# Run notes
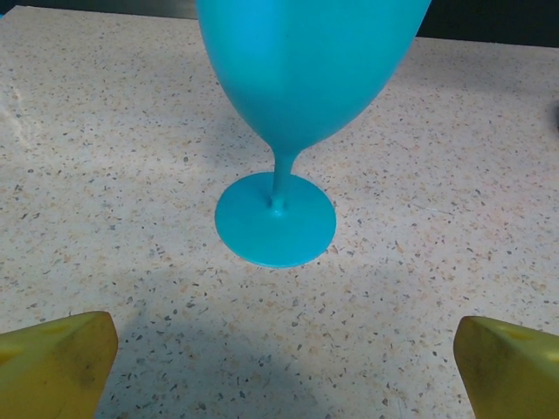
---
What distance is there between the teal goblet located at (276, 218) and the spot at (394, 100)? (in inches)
7.4in.
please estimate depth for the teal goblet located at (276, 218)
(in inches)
8.2in.
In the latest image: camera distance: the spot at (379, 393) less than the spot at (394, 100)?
Yes.
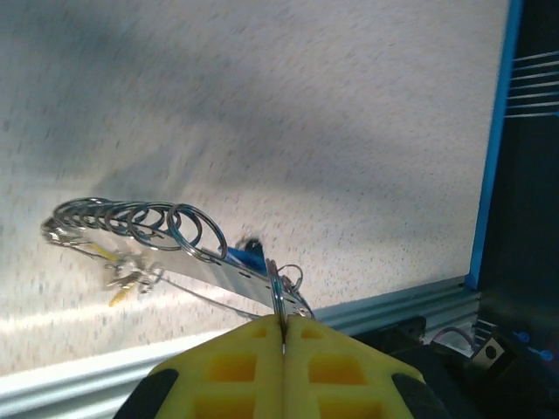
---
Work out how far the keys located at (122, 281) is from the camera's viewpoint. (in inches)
11.7in.
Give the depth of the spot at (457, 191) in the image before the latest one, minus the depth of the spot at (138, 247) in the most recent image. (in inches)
-1.8in.
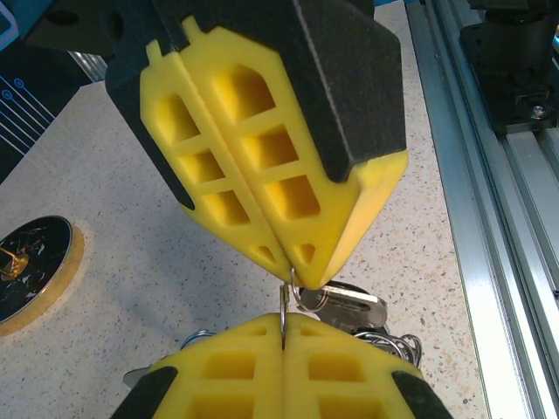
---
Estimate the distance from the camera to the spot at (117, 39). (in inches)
2.9in.
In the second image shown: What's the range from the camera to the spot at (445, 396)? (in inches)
5.4in.
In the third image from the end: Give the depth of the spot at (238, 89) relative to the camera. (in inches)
4.7in.
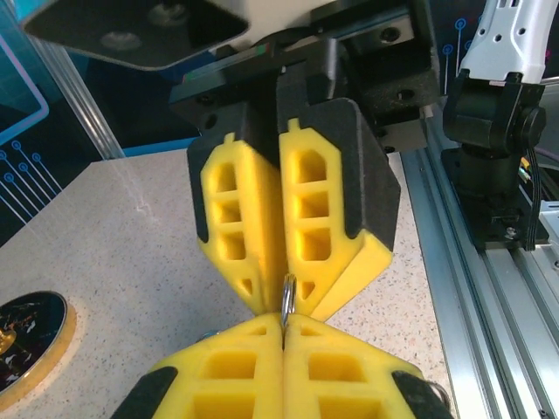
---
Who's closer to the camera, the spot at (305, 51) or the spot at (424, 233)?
The spot at (305, 51).
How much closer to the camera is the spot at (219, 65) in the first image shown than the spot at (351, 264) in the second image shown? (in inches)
13.8in.
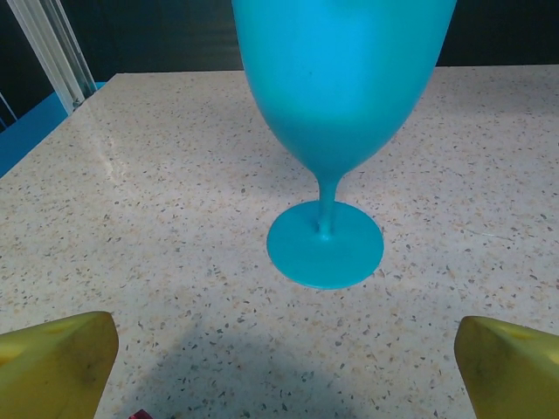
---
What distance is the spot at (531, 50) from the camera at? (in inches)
16.0in.
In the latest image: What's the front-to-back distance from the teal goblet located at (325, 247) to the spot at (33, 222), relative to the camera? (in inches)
1.6in.
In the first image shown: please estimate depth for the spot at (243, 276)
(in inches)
7.3in.
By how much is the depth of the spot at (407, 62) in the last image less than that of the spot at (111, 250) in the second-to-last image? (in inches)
16.4in.
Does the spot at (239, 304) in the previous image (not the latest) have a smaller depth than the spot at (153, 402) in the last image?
No.
